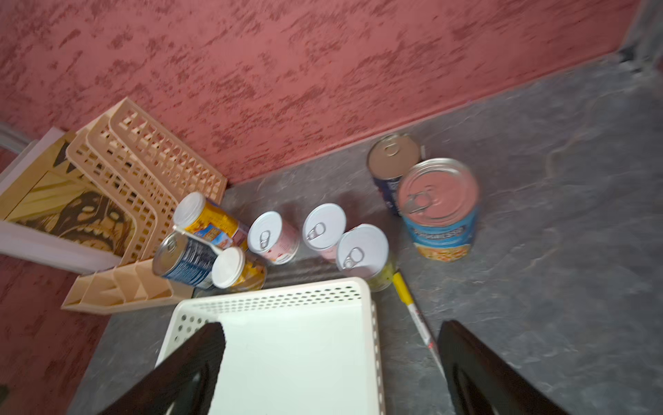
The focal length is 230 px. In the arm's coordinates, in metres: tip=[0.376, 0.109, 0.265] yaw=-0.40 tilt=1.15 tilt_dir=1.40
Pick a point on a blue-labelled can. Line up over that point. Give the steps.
Blue-labelled can: pixel (394, 153)
Spot straight below the gripper: (422, 371)
Gap right in the picture ≈ 0.030 m (measured in the arm's xy plane; from this camera angle, the point appears left of the landing spot)
Gap up in the picture ≈ 0.227 m
Picture right, in the arm's axes = (cos(yaw), sin(yaw)) = (cos(-0.40), sin(-0.40)) = (0.921, -0.389)
Picture up, in the arm's axes = (-sin(yaw), cos(yaw)) = (0.389, 0.921)
Move = gap right · picture right + gap up · picture up = 0.030 · (0.921, -0.389) + 0.227 · (0.389, 0.921) = (0.116, 0.197) m
Target = tip + move = (0.376, 0.109) + (0.116, 0.197) = (0.492, 0.306) m
Length of the move = √(0.116² + 0.197²) = 0.229 m
Lined up before the move (within 0.02 m)? 0.229 ≥ 0.02, so no
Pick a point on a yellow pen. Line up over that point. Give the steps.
Yellow pen: pixel (399, 283)
Spot straight below the gripper: (422, 371)
Gap right in the picture ≈ -0.009 m
Gap up in the picture ≈ 0.096 m
Picture right, in the arm's axes = (cos(yaw), sin(yaw)) = (cos(-0.40), sin(-0.40)) = (0.921, -0.389)
Picture up, in the arm's axes = (-sin(yaw), cos(yaw)) = (0.389, 0.921)
Move = gap right · picture right + gap up · picture up = -0.009 · (0.921, -0.389) + 0.096 · (0.389, 0.921) = (0.029, 0.092) m
Target = tip + move = (0.376, 0.109) + (0.029, 0.092) = (0.405, 0.201) m
Length of the move = √(0.029² + 0.092²) = 0.096 m
Lined up before the move (within 0.02 m)? 0.096 ≥ 0.02, so no
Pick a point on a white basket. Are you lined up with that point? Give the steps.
White basket: pixel (300, 363)
Spot straight below the gripper: (422, 371)
Gap right in the picture ≈ -0.169 m
Gap up in the picture ≈ 0.009 m
Picture right, in the arm's axes = (cos(yaw), sin(yaw)) = (cos(-0.40), sin(-0.40)) = (0.921, -0.389)
Picture up, in the arm's axes = (-sin(yaw), cos(yaw)) = (0.389, 0.921)
Move = gap right · picture right + gap up · picture up = -0.169 · (0.921, -0.389) + 0.009 · (0.389, 0.921) = (-0.152, 0.074) m
Target = tip + move = (0.376, 0.109) + (-0.152, 0.074) = (0.224, 0.183) m
Length of the move = √((-0.152)² + 0.074²) = 0.169 m
Lined up (within 0.02 m)? 0.169 ≥ 0.02, so no
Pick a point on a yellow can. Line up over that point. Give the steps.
Yellow can: pixel (199, 217)
Spot straight below the gripper: (422, 371)
Gap right in the picture ≈ -0.311 m
Gap up in the picture ≈ 0.206 m
Picture right, in the arm's axes = (cos(yaw), sin(yaw)) = (cos(-0.40), sin(-0.40)) = (0.921, -0.389)
Picture up, in the arm's axes = (-sin(yaw), cos(yaw)) = (0.389, 0.921)
Move = gap right · picture right + gap up · picture up = -0.311 · (0.921, -0.389) + 0.206 · (0.389, 0.921) = (-0.206, 0.311) m
Target = tip + move = (0.376, 0.109) + (-0.206, 0.311) = (0.170, 0.420) m
Length of the move = √((-0.206)² + 0.311²) = 0.373 m
Lined up before the move (within 0.02 m)? 0.373 ≥ 0.02, so no
